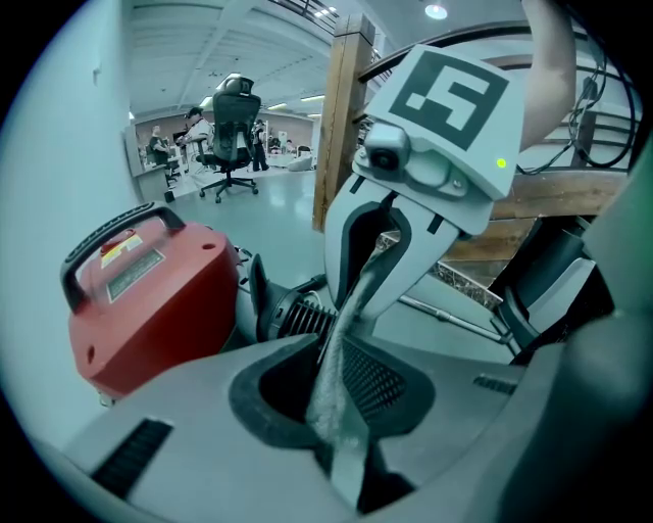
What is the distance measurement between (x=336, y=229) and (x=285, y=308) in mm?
80

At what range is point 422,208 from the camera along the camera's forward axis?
92 mm

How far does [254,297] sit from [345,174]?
86.2cm

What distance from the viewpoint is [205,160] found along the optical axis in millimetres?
1113

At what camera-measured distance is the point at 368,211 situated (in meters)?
0.111

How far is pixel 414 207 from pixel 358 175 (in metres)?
0.050

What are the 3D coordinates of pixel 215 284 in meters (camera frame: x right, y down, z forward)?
(-0.083, 0.019, 0.101)

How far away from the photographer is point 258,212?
118.4cm

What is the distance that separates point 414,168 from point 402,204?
0.027 m

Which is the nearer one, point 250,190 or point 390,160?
point 390,160

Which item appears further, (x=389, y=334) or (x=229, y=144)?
(x=229, y=144)

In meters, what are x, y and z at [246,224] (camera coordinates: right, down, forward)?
(-0.576, -0.256, 1.024)

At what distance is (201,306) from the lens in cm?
8.7

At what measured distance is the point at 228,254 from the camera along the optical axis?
122mm

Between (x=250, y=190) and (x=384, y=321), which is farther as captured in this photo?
(x=250, y=190)

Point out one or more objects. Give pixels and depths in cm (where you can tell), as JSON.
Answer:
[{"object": "green light", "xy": [500, 163]}, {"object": "small round lens", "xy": [384, 159], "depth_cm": 8.0}]

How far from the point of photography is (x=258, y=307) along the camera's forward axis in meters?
0.122

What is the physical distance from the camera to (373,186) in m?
0.107
